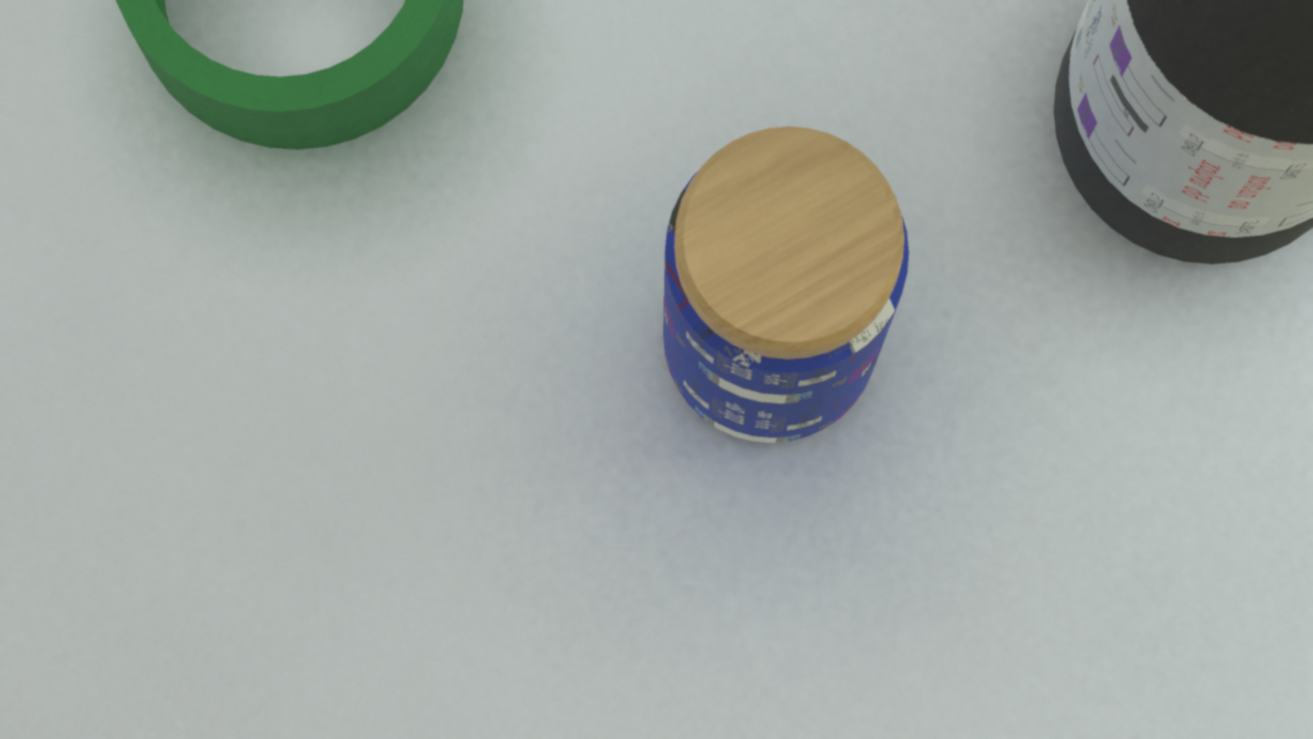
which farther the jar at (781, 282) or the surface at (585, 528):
The surface at (585, 528)
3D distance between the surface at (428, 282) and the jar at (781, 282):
179 mm
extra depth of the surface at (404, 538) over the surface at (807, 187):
137 mm
